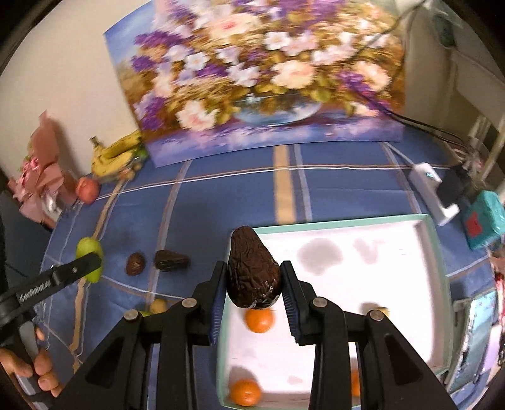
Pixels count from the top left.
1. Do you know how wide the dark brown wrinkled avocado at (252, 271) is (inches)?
1.2 inches
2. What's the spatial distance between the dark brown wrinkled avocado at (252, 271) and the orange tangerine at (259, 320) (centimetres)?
11.4 centimetres
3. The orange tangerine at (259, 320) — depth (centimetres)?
18.7 centimetres
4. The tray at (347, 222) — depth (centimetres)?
22.4 centimetres
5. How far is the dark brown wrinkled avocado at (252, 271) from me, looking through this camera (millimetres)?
106 millimetres
